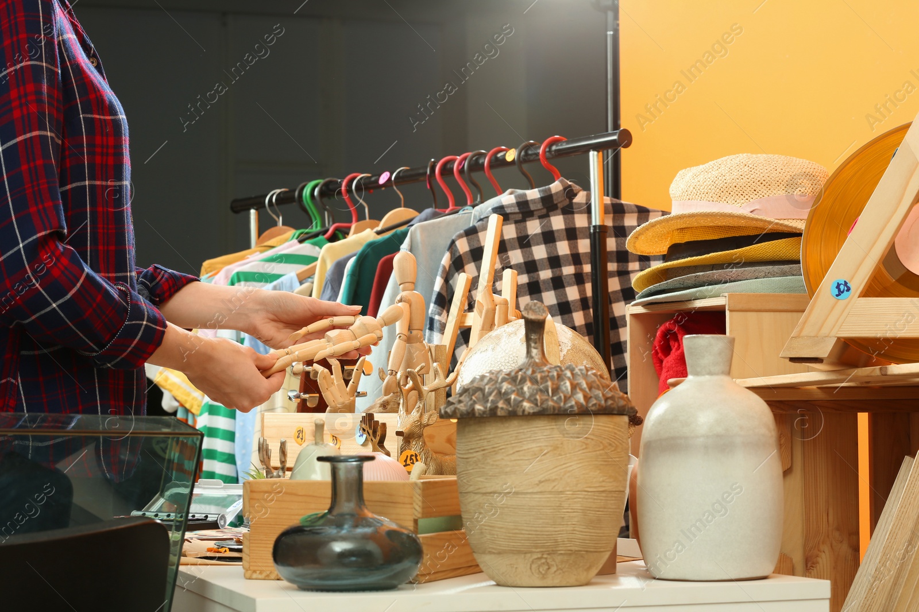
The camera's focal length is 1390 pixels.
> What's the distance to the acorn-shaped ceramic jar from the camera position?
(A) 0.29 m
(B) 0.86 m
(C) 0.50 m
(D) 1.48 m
(D)
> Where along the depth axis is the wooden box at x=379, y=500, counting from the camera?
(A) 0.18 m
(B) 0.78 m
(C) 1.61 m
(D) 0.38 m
(C)
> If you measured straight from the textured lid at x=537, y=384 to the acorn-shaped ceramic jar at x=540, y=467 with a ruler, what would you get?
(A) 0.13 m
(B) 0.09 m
(B)
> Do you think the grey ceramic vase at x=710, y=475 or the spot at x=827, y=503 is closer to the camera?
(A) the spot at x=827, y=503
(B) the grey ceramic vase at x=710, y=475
(B)
